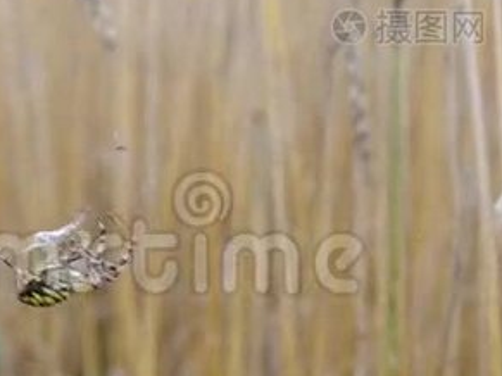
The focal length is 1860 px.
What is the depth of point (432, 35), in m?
0.456
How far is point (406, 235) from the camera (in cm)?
46.0
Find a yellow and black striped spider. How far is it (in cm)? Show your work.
Location: (68, 264)
Opposite edges: (18, 280), (133, 244)
Size in the image = √((133 − 18)² + (280 − 244)²) = 121 px
True size ≈ 3.0 cm
Distance from the camera = focal length × true size / size in the image = 1860 × 3.0 / 121 = 46.1 cm
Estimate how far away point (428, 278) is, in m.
0.462
